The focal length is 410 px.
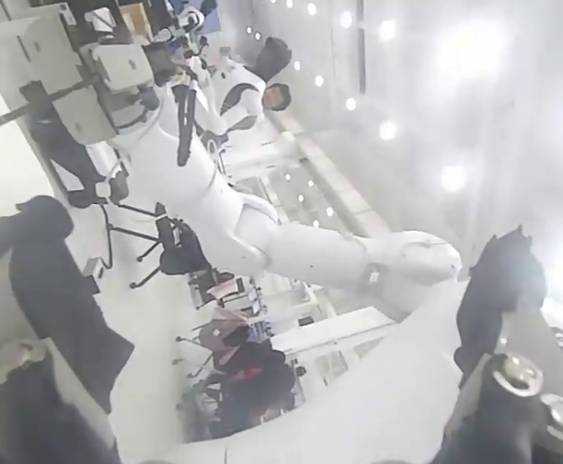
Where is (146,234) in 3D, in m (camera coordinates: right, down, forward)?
(-1.171, 0.023, 3.560)

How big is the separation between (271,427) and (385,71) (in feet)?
20.328

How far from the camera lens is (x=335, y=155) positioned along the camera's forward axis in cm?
716.2

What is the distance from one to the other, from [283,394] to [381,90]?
4495mm

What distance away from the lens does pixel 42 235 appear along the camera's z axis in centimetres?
9.8

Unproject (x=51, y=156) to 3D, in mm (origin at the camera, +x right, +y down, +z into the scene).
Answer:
(-1266, -417, 2264)

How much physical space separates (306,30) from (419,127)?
269.4 cm

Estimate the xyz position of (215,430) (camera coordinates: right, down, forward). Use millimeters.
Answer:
(-628, 1891, 3931)

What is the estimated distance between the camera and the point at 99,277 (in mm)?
2662

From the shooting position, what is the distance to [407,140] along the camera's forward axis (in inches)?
234.07

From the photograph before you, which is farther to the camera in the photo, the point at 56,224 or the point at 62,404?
the point at 56,224

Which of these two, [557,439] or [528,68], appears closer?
[557,439]

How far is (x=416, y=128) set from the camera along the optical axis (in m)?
5.673

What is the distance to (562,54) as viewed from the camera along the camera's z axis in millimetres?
3823

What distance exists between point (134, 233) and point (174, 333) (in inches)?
55.33

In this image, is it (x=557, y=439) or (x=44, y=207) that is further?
(x=44, y=207)

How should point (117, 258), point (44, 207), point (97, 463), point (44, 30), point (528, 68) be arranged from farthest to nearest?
1. point (528, 68)
2. point (117, 258)
3. point (44, 30)
4. point (44, 207)
5. point (97, 463)

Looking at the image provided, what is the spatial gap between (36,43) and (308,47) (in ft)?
24.303

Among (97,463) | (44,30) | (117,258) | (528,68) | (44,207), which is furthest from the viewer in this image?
(528,68)

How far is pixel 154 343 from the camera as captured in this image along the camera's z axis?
347.7 centimetres

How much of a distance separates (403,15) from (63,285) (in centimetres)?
612.8

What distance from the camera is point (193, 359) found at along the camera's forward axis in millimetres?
4339

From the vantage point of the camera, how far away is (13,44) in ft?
7.676
